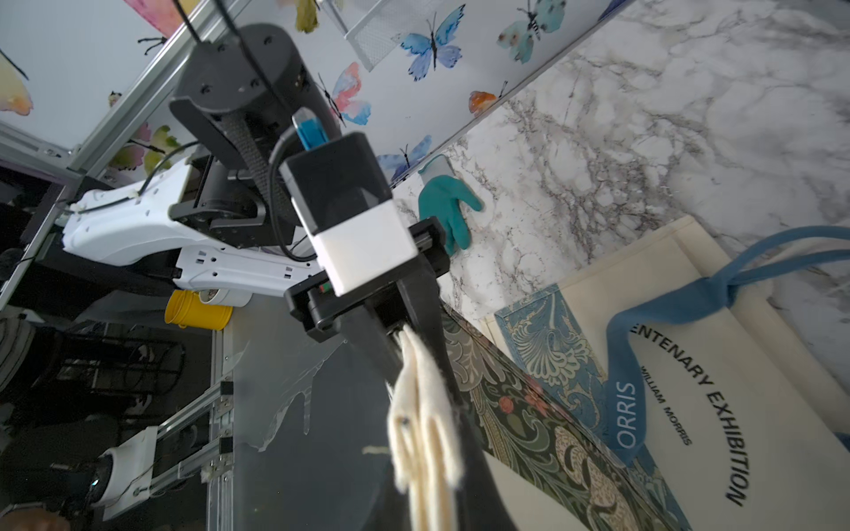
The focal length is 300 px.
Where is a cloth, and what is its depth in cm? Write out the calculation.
Pixel: (420, 419)
Endpoints: (388, 434), (454, 424)
Apparent size = sqrt((454 - 388)^2 + (434 - 424)^2) = 67 px
True size: about 1.9 cm
Depth = focal length * true size / apparent size = 300 * 1.9 / 67 = 8.5 cm
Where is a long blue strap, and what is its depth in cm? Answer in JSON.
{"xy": [697, 299], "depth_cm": 34.7}
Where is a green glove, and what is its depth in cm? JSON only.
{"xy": [444, 190], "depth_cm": 59.1}
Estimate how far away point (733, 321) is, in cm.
32.7
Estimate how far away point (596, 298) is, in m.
0.405
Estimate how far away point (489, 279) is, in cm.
50.6
